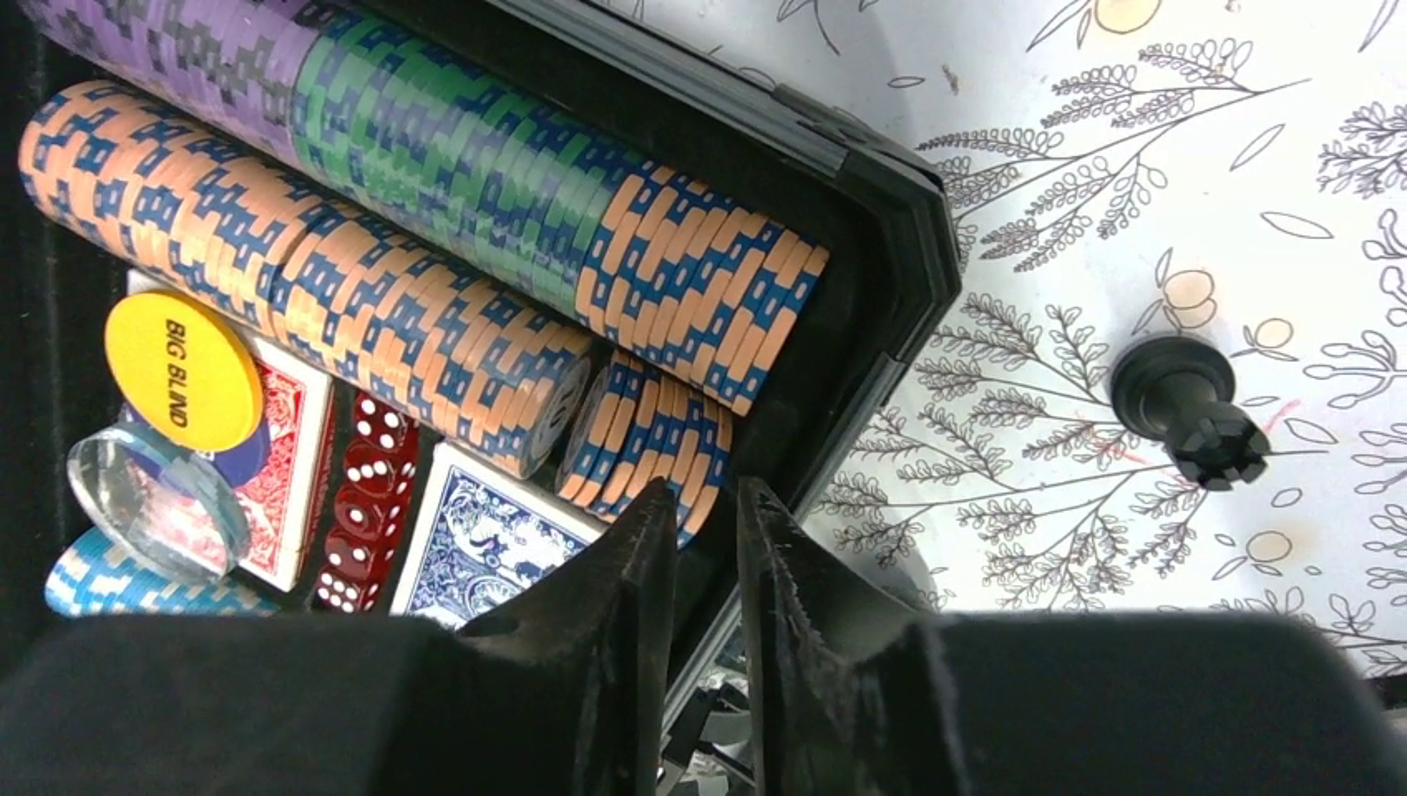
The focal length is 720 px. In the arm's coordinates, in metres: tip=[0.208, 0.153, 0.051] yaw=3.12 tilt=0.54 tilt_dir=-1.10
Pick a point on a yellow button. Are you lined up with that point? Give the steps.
Yellow button: at (178, 355)
Spot straight below the gripper: (716, 477)
Offset right in the picture ≈ -0.153 m
Offset up in the picture ≈ 0.013 m
Picture right, in the arm's axes = (cos(yaw), sin(yaw)) = (cos(3.12), sin(3.12)) = (-1.000, 0.022)
Picture up, in the arm's axes = (-sin(yaw), cos(yaw)) = (-0.022, -1.000)
Move = offset right × picture right + offset up × picture up = -0.153 × (-1.000, 0.022) + 0.013 × (-0.022, -1.000) = (0.153, -0.016) m
Goal = tip + move = (0.208, 0.153) + (0.153, -0.016) = (0.361, 0.137) m
Distance to move = √(0.153² + (-0.016)²) = 0.154 m
Lined up (within 0.02 m)? 0.154 ≥ 0.02, so no
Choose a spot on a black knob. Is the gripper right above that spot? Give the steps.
Black knob: at (1175, 377)
Spot straight below the gripper: (716, 477)
Offset right in the picture ≈ 0.093 m
Offset up in the picture ≈ 0.021 m
Picture right, in the arm's axes = (cos(yaw), sin(yaw)) = (cos(3.12), sin(3.12)) = (-1.000, 0.022)
Picture up, in the arm's axes = (-sin(yaw), cos(yaw)) = (-0.022, -1.000)
Move = offset right × picture right + offset up × picture up = 0.093 × (-1.000, 0.022) + 0.021 × (-0.022, -1.000) = (-0.093, -0.019) m
Goal = tip + move = (0.208, 0.153) + (-0.093, -0.019) = (0.115, 0.134) m
Distance to move = √((-0.093)² + (-0.019)²) = 0.095 m
Lined up (within 0.02 m)? 0.095 ≥ 0.02, so no
